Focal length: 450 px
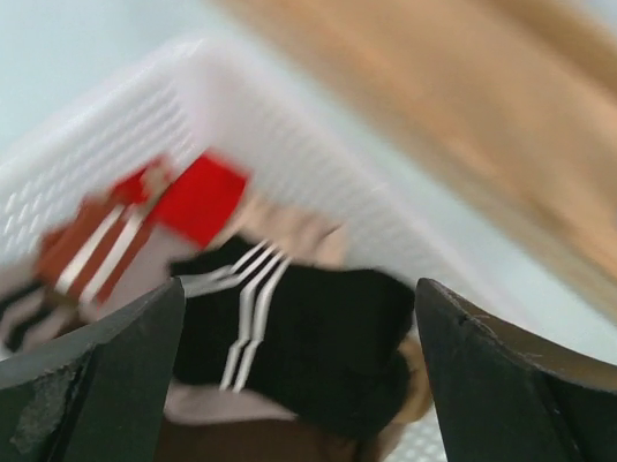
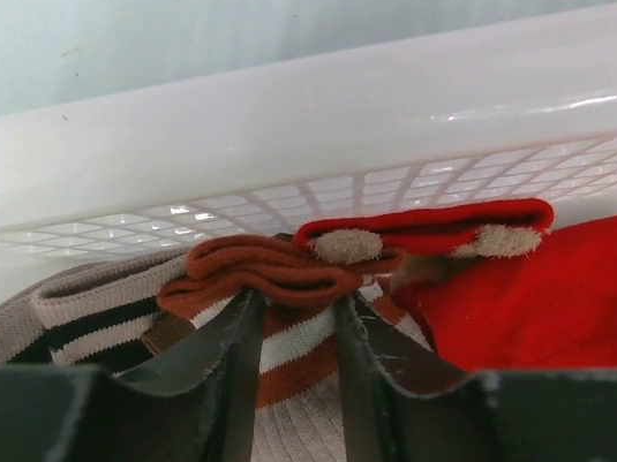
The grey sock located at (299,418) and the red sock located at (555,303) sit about nine centimetres from each other.
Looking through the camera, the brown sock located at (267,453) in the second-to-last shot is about twenty-nine centimetres away.
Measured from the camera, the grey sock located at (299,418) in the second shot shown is fifteen centimetres away.
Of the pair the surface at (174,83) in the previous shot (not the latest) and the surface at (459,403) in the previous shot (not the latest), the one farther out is the surface at (174,83) in the previous shot (not the latest).
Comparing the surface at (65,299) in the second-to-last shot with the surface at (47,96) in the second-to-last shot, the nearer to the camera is the surface at (65,299) in the second-to-last shot.
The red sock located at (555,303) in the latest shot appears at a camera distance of fifteen centimetres.
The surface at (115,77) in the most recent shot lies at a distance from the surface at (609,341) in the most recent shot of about twenty centimetres.
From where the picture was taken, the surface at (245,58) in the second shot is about seventeen centimetres away.
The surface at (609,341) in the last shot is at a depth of fifteen centimetres.
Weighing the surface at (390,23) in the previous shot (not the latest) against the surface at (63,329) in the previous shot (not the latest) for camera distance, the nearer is the surface at (63,329) in the previous shot (not the latest).
